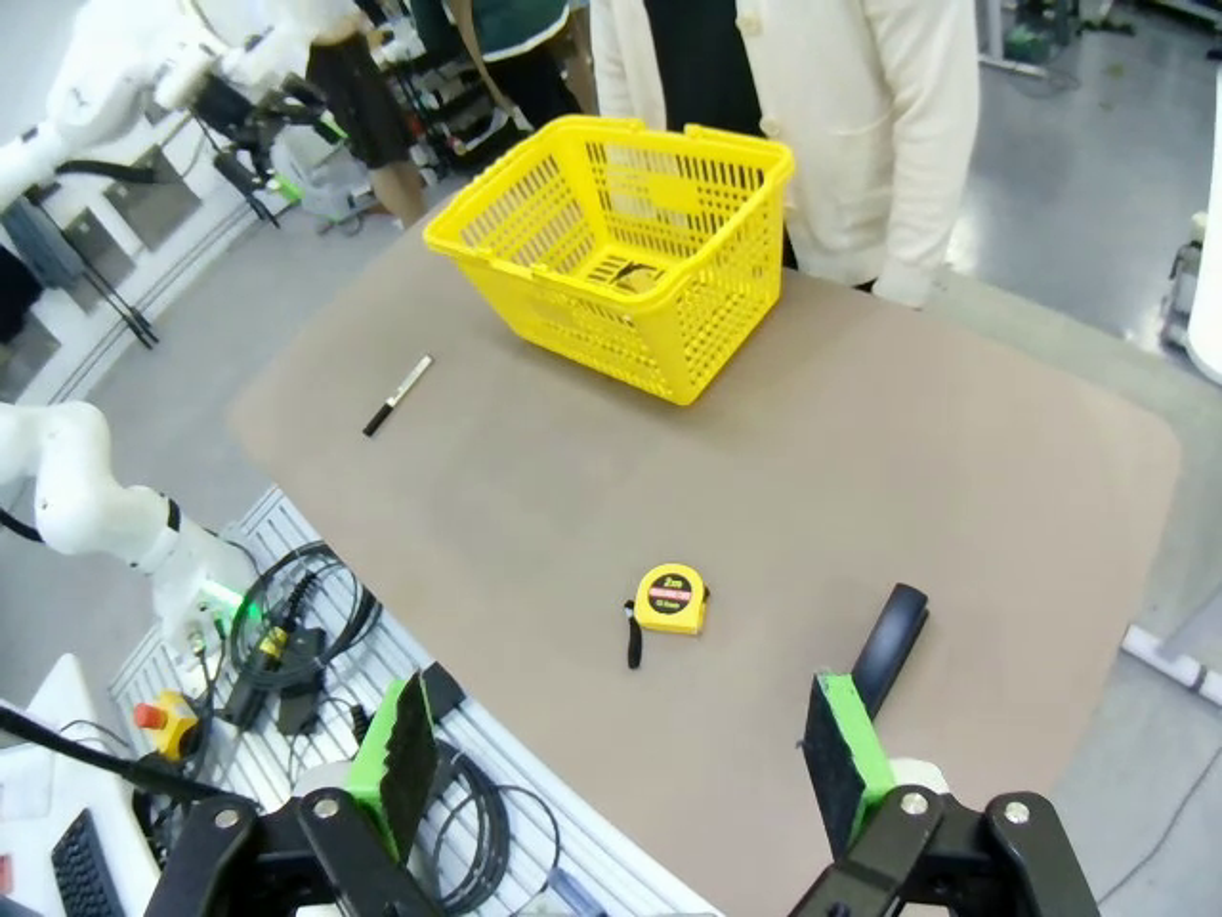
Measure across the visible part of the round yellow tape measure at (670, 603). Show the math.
Actual size ≈ 7.4 cm
Edges: (630, 626), (704, 584)
Size in pixels = √((704 − 630)² + (626 − 584)²) = 85 px
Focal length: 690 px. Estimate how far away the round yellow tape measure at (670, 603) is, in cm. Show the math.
Depth = focal length × actual size / size in pixels = 690 × 7.4 / 85 = 60.1 cm
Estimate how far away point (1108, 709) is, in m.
1.107
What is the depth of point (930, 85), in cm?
54.5
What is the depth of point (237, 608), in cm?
91.9
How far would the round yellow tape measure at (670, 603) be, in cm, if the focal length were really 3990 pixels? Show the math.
Depth = focal length × actual size / size in pixels = 3990 × 7.4 / 85 = 347.4 cm
